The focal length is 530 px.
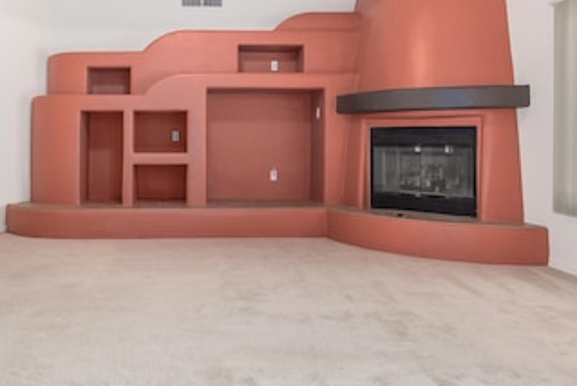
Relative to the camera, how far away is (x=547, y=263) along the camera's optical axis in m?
5.61

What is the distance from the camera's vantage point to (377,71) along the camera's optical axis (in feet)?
21.6

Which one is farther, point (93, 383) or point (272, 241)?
point (272, 241)

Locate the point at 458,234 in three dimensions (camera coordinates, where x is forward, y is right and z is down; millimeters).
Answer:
(5598, 1565, 370)

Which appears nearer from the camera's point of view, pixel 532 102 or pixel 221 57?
pixel 532 102

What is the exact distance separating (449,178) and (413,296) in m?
2.20

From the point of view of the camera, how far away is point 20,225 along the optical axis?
6.00 meters

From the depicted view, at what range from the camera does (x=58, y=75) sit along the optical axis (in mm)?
6375

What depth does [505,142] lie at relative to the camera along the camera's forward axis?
19.1ft

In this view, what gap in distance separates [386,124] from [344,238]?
140 centimetres

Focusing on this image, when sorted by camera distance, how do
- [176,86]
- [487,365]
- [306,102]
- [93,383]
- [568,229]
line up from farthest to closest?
[306,102]
[176,86]
[568,229]
[487,365]
[93,383]

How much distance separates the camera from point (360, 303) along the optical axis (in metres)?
4.06

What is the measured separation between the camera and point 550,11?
5.35m

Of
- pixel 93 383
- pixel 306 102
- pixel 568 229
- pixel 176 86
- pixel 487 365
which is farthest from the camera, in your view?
pixel 306 102

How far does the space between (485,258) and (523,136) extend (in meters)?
1.27

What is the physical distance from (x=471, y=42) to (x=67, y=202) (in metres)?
4.88

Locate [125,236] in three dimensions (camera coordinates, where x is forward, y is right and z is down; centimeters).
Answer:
(608, -193, 51)

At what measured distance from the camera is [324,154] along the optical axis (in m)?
6.89

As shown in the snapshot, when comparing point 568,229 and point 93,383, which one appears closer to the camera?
point 93,383

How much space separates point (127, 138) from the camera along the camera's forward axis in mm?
6245

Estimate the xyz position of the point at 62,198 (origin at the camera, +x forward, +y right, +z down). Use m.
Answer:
(6.25, -2.82, 0.07)

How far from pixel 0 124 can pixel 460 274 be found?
5356 mm

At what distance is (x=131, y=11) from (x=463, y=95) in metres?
4.31
